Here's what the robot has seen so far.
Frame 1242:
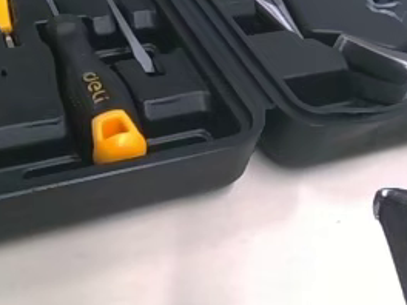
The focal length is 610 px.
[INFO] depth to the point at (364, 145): 10.0 inches
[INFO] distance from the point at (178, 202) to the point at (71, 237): 1.7 inches
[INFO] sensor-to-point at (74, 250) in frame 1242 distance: 8.1 inches
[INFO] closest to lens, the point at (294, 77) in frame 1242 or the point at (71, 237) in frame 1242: The point at (71, 237) in frame 1242
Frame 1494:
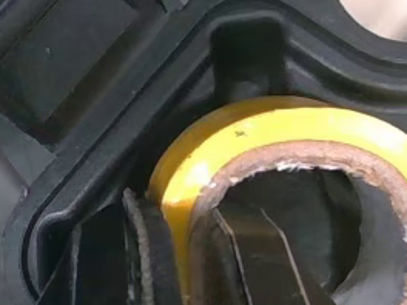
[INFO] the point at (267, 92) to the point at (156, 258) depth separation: 1.5 inches
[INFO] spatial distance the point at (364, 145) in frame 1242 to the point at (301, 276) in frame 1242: 2.7 inches
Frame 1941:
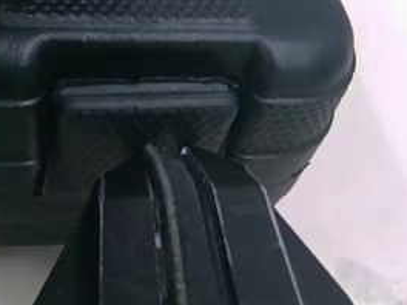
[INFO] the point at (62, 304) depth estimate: 2.5 inches
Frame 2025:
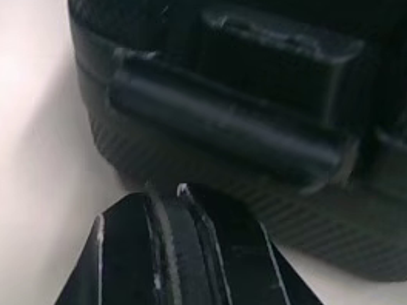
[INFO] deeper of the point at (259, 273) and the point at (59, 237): The point at (59, 237)
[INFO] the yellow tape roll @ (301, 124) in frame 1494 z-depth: 3.5 inches
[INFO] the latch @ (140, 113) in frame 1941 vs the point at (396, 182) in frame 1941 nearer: The latch @ (140, 113) in frame 1941
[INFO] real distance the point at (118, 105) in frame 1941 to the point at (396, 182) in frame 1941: 3.7 inches
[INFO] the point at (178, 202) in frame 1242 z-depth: 9.0 inches
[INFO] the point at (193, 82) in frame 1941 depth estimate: 3.6 inches
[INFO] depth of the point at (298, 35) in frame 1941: 3.7 inches
